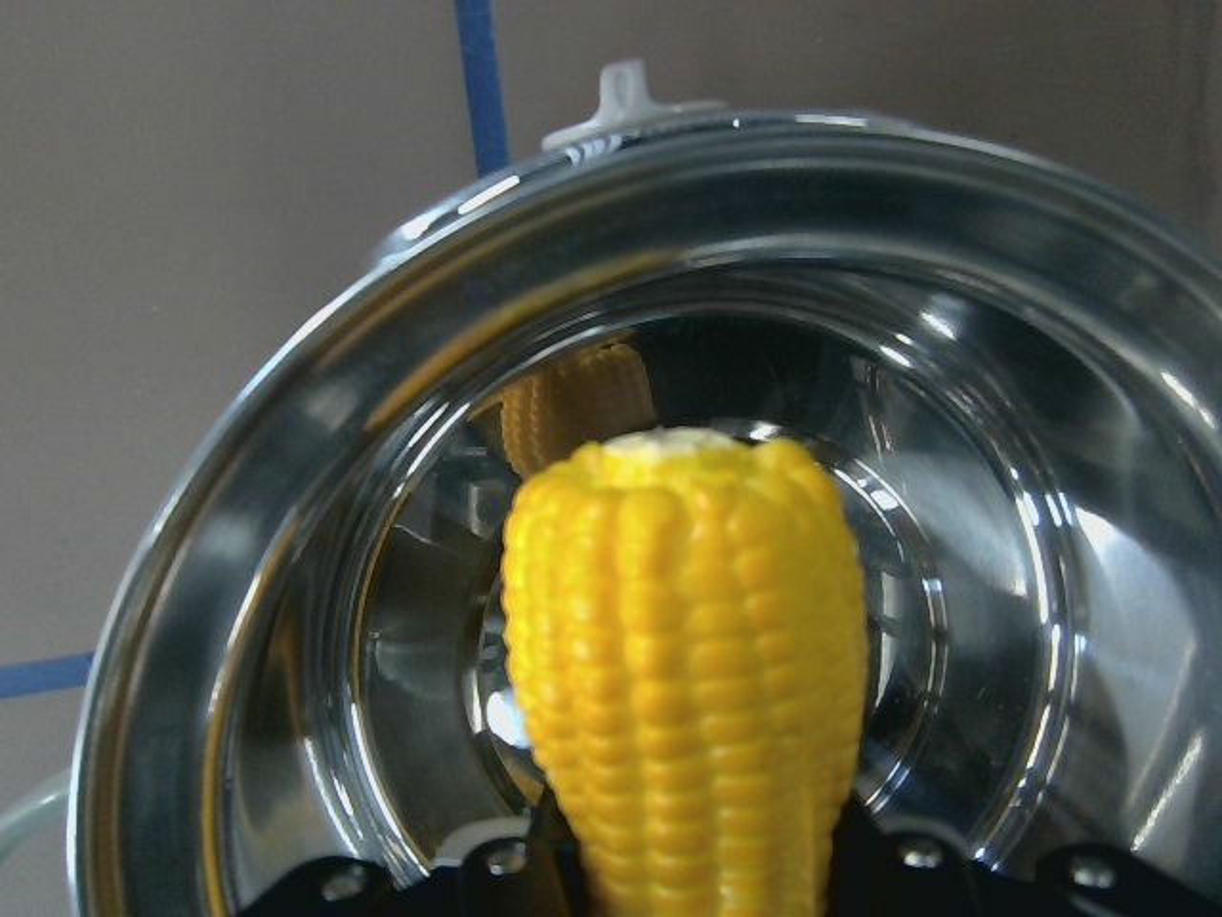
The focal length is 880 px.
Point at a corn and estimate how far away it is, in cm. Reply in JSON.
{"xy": [684, 635], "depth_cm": 12.0}
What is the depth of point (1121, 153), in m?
0.280
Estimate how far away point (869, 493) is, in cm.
25.1
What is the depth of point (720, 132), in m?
0.140
